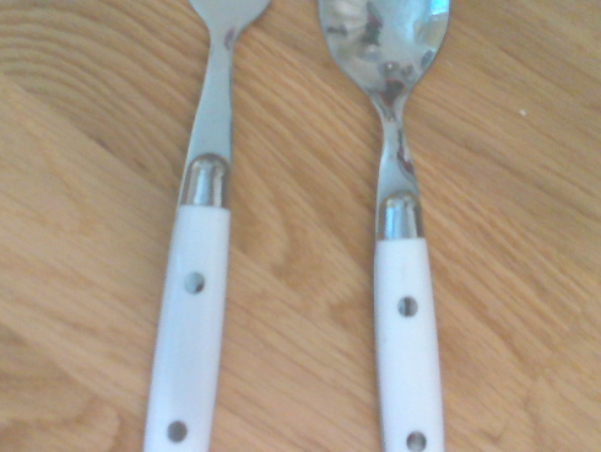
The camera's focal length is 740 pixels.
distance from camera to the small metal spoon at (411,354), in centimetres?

about 18.5 centimetres

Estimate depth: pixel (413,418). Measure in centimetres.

about 18.4 centimetres

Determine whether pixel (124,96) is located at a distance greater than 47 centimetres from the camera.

no

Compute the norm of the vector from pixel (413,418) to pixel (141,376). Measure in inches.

about 2.8 inches

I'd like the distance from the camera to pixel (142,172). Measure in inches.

about 7.7 inches

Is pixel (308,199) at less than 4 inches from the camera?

no

